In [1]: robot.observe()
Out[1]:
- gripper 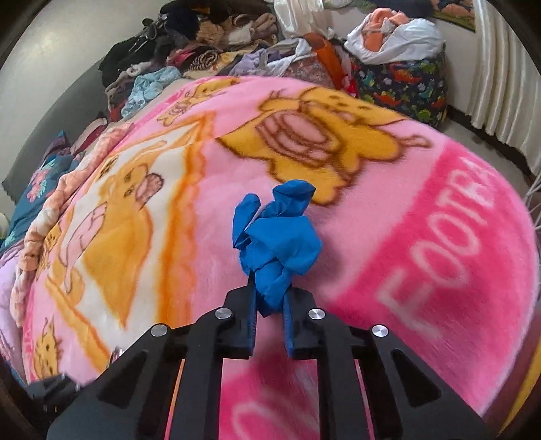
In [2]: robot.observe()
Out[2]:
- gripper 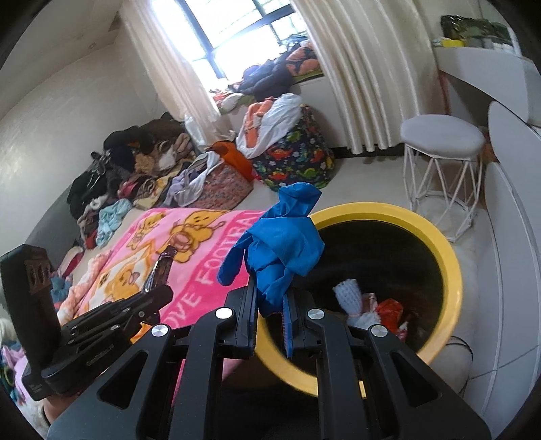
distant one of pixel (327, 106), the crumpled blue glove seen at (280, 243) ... Pixel (327, 106)
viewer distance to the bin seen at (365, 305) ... 35 cm
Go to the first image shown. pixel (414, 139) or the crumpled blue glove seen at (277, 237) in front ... The crumpled blue glove seen at (277, 237)
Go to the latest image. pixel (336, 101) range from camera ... 102 cm
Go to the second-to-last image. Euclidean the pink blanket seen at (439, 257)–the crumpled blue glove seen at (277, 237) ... 11 cm
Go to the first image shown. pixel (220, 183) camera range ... 18 cm
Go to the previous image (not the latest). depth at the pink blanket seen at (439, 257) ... 10 cm
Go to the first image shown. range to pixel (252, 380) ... 9 cm
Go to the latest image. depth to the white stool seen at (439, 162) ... 47 cm
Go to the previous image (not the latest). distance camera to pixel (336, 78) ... 110 cm
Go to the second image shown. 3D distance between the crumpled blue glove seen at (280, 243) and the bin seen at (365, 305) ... 35 cm
